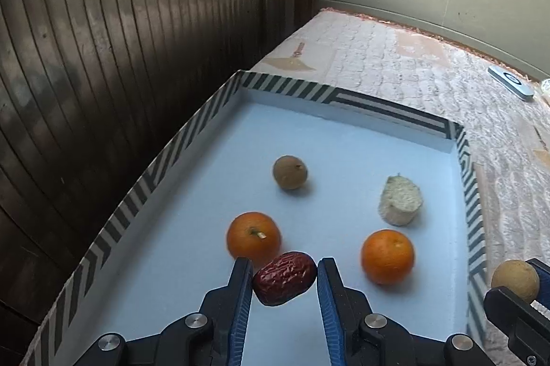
Trimming the picture strip by strip from its top, does the red date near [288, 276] survive longer than the brown round fruit near [291, 172]?

yes

Cutting a taut straight cable from the camera to each object, which object, the red date or the brown round fruit near [291, 172], gets the shorter cable?

the red date

Rebuilding this photo as paper cutout layers, should the red date be placed in front of the brown round fruit near [291, 172]?

yes

